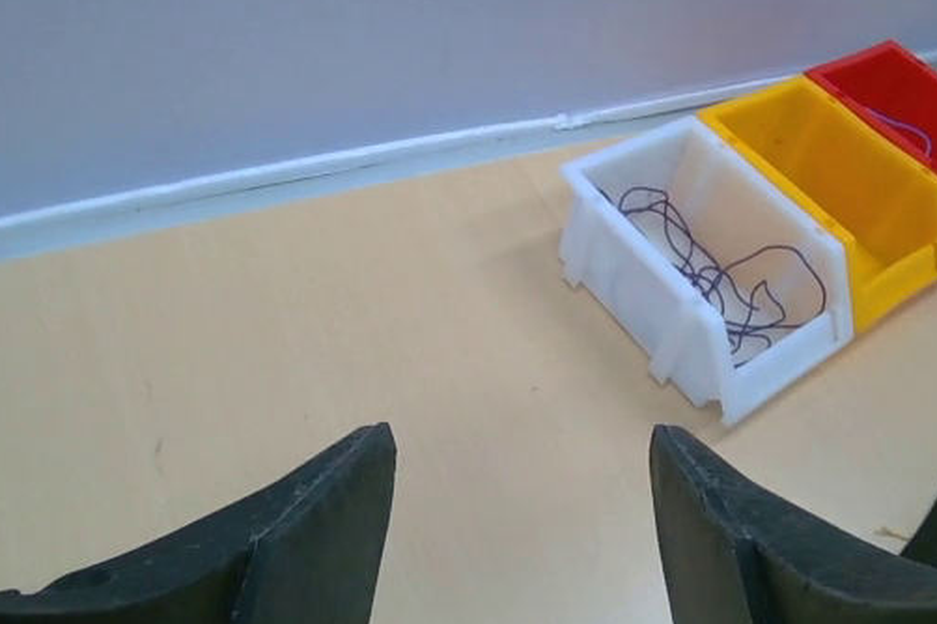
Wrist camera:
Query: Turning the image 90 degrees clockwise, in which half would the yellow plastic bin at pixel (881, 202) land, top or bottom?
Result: bottom
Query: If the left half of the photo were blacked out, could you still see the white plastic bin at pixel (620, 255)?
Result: yes
